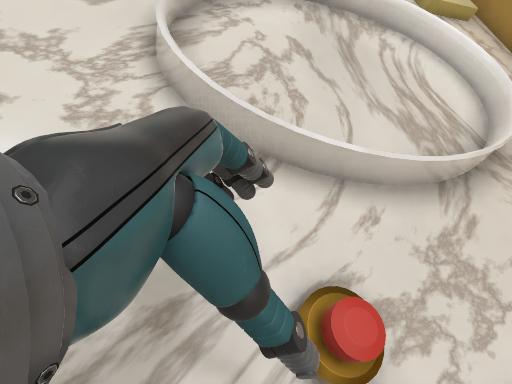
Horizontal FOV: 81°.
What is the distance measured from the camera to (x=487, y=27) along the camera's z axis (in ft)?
2.336

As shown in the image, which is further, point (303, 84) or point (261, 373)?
point (303, 84)

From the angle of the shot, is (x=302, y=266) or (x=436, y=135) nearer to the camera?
(x=302, y=266)

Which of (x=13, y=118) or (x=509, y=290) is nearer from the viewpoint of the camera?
(x=13, y=118)

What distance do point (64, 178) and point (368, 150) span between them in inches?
10.99

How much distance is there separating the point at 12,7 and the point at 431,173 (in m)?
0.518

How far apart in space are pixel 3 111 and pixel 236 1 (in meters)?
0.374

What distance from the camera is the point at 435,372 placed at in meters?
0.240

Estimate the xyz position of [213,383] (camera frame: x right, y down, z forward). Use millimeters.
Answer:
(-28, 127, 200)

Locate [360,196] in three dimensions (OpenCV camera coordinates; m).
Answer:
(0.112, 0.005, 0.322)

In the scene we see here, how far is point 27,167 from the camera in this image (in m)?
0.062

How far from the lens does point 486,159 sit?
0.417 metres

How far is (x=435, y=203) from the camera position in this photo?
0.345m

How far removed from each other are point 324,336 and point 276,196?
13.3 cm

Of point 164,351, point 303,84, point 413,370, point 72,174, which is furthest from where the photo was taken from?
point 303,84

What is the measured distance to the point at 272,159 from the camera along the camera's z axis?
0.320 metres

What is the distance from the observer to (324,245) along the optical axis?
0.913 feet

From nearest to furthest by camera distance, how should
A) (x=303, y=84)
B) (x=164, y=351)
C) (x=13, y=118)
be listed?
(x=164, y=351), (x=13, y=118), (x=303, y=84)

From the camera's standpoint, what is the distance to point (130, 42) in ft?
1.206

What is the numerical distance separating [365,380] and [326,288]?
0.064 metres

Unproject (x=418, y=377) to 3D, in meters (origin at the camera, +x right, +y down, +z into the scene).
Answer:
(0.126, 0.144, 0.234)

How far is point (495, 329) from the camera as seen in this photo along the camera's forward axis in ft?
0.900

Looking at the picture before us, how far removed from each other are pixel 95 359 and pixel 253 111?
0.229 metres
